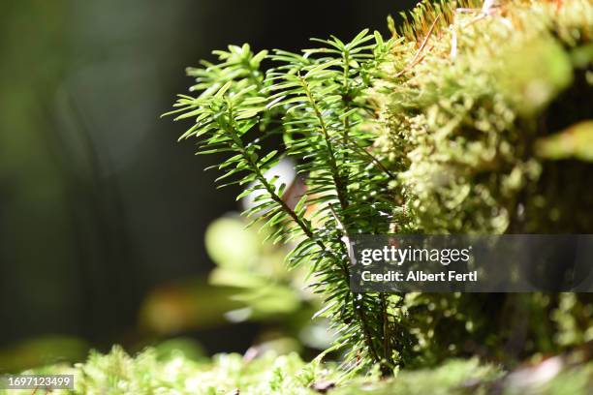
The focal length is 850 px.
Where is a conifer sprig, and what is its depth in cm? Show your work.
Location: (319, 158)
Opposite edges: (246, 45), (386, 370)
Apparent span = √((386 - 246)² + (370 - 45)²) = 354 px
True span ≈ 9.5 cm
Distance = focal length · true span / apparent span = 850 · 9.5 / 354 = 22.8 cm
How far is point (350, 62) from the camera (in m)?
0.226
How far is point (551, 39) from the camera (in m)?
0.183
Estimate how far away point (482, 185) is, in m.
0.191
